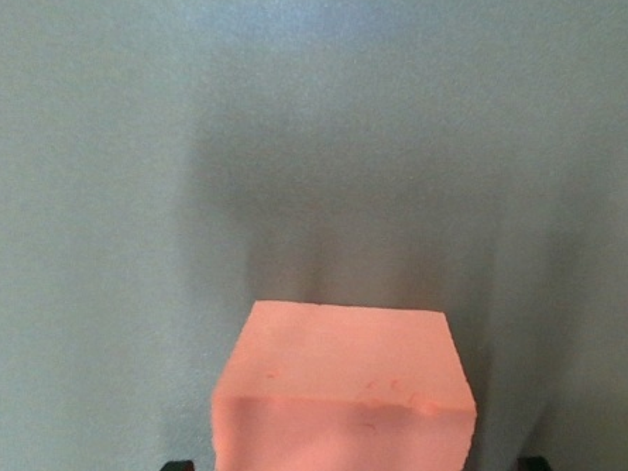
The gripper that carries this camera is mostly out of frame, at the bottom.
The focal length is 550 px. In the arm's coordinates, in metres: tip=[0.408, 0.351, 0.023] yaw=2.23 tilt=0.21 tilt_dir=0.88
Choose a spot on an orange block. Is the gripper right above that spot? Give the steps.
Orange block: at (340, 447)
Spot straight below the gripper: (359, 467)
Offset right in the picture ≈ -0.003 m
Offset up in the picture ≈ 0.032 m
Picture right, in the arm's axes = (cos(yaw), sin(yaw)) = (cos(2.23), sin(2.23)) = (-0.612, 0.790)
Picture up, in the arm's axes = (-sin(yaw), cos(yaw)) = (-0.790, -0.612)
Move = offset right × picture right + offset up × picture up = -0.003 × (-0.612, 0.790) + 0.032 × (-0.790, -0.612) = (-0.023, -0.022) m
Target = tip + move = (0.408, 0.351) + (-0.023, -0.022) = (0.385, 0.329) m
Length of the move = √((-0.023)² + (-0.022)²) = 0.032 m
Lined up (within 0.02 m)? 0.032 ≥ 0.02, so no
